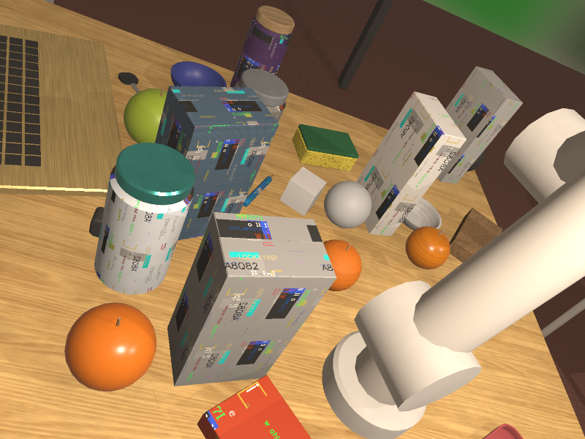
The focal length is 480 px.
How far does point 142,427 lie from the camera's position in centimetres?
40.7

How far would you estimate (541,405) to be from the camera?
60.3 cm

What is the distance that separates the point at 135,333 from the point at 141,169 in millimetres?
135

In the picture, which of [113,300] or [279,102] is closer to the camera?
[113,300]

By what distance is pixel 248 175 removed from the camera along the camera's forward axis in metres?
0.535

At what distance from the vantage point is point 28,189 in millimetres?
517

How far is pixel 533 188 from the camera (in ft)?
1.561

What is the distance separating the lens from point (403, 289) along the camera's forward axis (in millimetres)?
447

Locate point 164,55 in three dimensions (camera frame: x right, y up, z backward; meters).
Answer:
(-0.220, 0.281, -0.827)

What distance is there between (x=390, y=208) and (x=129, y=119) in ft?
1.199

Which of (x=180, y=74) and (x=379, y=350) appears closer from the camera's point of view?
(x=379, y=350)

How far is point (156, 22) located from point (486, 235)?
2172mm

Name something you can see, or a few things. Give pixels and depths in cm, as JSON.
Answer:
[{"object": "jar", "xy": [265, 42], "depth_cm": 74.9}, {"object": "box", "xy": [216, 145], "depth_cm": 47.2}, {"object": "ball", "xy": [347, 204], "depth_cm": 64.4}, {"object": "pencil", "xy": [257, 190], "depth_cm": 66.2}]

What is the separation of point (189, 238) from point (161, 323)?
120mm

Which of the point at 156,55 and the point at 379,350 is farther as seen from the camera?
the point at 156,55

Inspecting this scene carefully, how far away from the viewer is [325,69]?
9.221 ft

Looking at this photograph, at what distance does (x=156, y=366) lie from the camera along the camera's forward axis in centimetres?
44.8

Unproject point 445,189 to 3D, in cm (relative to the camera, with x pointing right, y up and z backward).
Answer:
(28.0, 5.4, -88.2)
